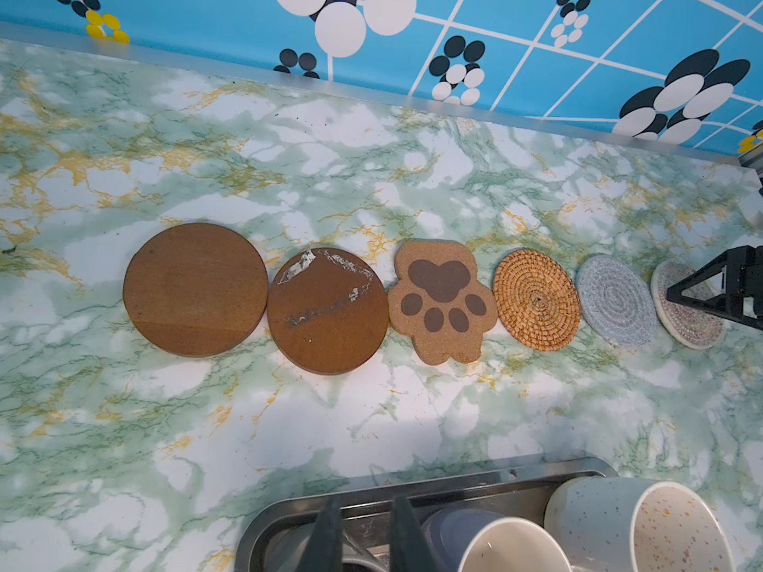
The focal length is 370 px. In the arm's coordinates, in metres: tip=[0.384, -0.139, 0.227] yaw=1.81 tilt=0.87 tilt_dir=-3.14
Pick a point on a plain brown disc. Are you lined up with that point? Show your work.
Plain brown disc: pixel (197, 277)
Spot straight below the gripper: (287, 480)
Error right in the image ≈ -0.085 m
Error up in the image ≈ 0.147 m
Image right, in the arm's axes = (cos(yaw), sin(yaw)) = (cos(1.81), sin(1.81)) = (-0.237, 0.972)
Image up, in the arm's axes = (-sin(yaw), cos(yaw)) = (-0.972, -0.237)
Move = error right × image right + error up × image up = -0.085 × (-0.237, 0.972) + 0.147 × (-0.972, -0.237) = (-0.123, -0.117) m
Goal = tip + move = (0.384, -0.139) + (-0.123, -0.117) = (0.261, -0.256) m
Distance to move = √((-0.123)² + (-0.117)²) = 0.170 m
Lined up (within 0.02 m)? 0.170 ≥ 0.02, so no
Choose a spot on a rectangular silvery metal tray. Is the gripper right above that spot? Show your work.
Rectangular silvery metal tray: pixel (514, 491)
Spot straight below the gripper: (287, 480)
Error right in the image ≈ 0.200 m
Error up in the image ≈ -0.013 m
Image right, in the arm's axes = (cos(yaw), sin(yaw)) = (cos(1.81), sin(1.81)) = (-0.237, 0.972)
Image up, in the arm's axes = (-sin(yaw), cos(yaw)) = (-0.972, -0.237)
Move = error right × image right + error up × image up = 0.200 × (-0.237, 0.972) + (-0.013) × (-0.972, -0.237) = (-0.035, 0.197) m
Goal = tip + move = (0.384, -0.139) + (-0.035, 0.197) = (0.349, 0.058) m
Distance to move = √((-0.035)² + 0.197²) = 0.200 m
Lined up (within 0.02 m)? 0.200 ≥ 0.02, so no
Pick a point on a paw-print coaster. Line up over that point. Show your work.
Paw-print coaster: pixel (442, 304)
Spot straight below the gripper: (287, 480)
Error right in the image ≈ 0.140 m
Error up in the image ≈ 0.146 m
Image right, in the arm's axes = (cos(yaw), sin(yaw)) = (cos(1.81), sin(1.81)) = (-0.237, 0.972)
Image up, in the arm's axes = (-sin(yaw), cos(yaw)) = (-0.972, -0.237)
Move = error right × image right + error up × image up = 0.140 × (-0.237, 0.972) + 0.146 × (-0.972, -0.237) = (-0.175, 0.101) m
Goal = tip + move = (0.384, -0.139) + (-0.175, 0.101) = (0.209, -0.038) m
Distance to move = √((-0.175)² + 0.101²) = 0.202 m
Lined up before moving (within 0.02 m)? 0.202 ≥ 0.02, so no
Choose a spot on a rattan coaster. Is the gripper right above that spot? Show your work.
Rattan coaster: pixel (536, 297)
Spot straight below the gripper: (287, 480)
Error right in the image ≈ 0.252 m
Error up in the image ≈ 0.164 m
Image right, in the arm's axes = (cos(yaw), sin(yaw)) = (cos(1.81), sin(1.81)) = (-0.237, 0.972)
Image up, in the arm's axes = (-sin(yaw), cos(yaw)) = (-0.972, -0.237)
Move = error right × image right + error up × image up = 0.252 × (-0.237, 0.972) + 0.164 × (-0.972, -0.237) = (-0.219, 0.206) m
Goal = tip + move = (0.384, -0.139) + (-0.219, 0.206) = (0.165, 0.067) m
Distance to move = √((-0.219)² + 0.206²) = 0.301 m
Lined up (within 0.02 m)? 0.301 ≥ 0.02, so no
